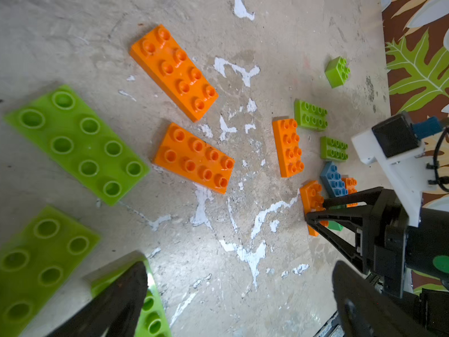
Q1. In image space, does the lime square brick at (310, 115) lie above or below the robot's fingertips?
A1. The lime square brick at (310, 115) appears above the robot's fingertips in the camera image.

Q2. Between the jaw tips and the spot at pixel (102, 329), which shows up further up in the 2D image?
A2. The jaw tips are further up in the 2D image.

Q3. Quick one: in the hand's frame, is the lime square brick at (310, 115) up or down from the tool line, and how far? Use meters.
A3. You'd move 0.029 meters up.

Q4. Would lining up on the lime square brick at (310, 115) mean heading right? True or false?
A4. True.

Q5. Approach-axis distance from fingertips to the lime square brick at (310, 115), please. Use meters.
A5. 0.200 meters or so.

